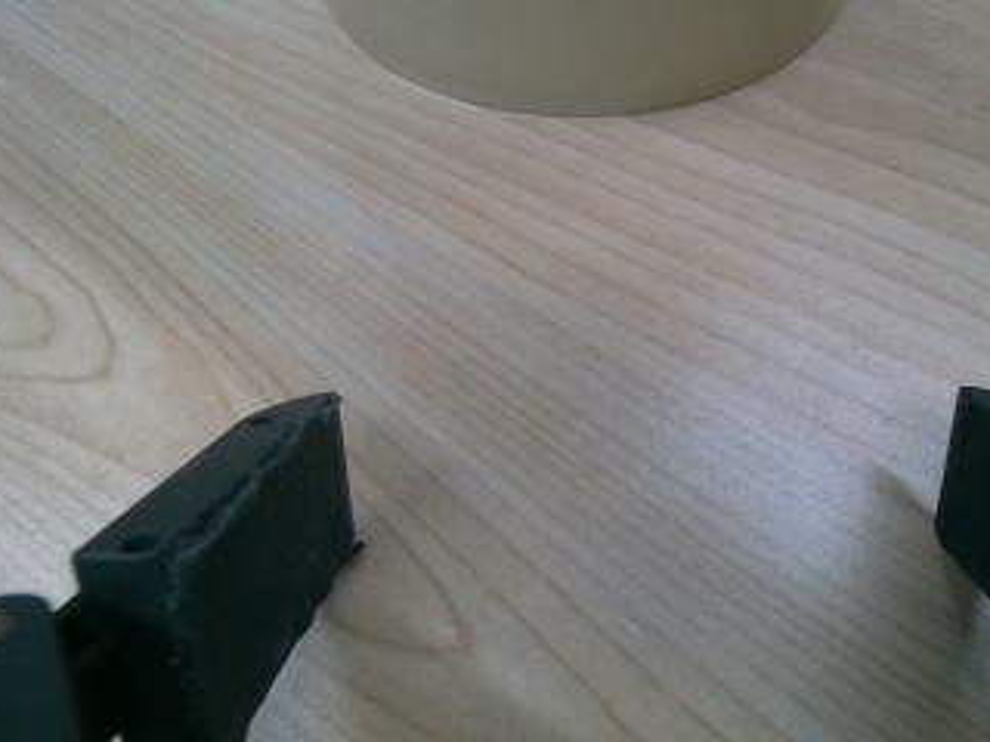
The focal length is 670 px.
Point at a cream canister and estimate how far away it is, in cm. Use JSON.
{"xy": [583, 47], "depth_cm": 12.6}
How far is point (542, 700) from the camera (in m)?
0.09
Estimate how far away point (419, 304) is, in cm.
11.8
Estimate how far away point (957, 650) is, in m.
0.09
